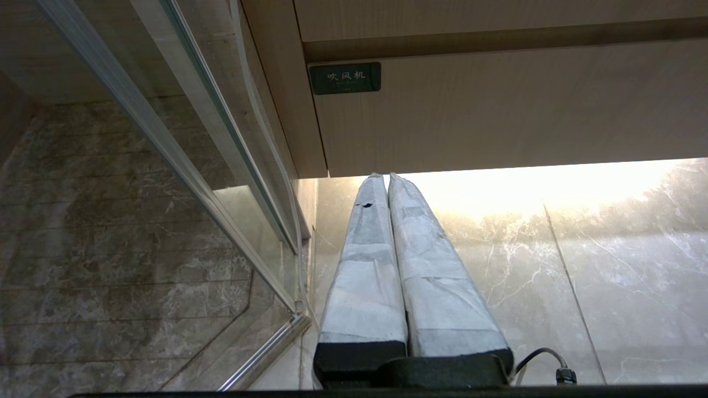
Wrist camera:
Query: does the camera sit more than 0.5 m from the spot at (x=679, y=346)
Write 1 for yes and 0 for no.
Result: 1
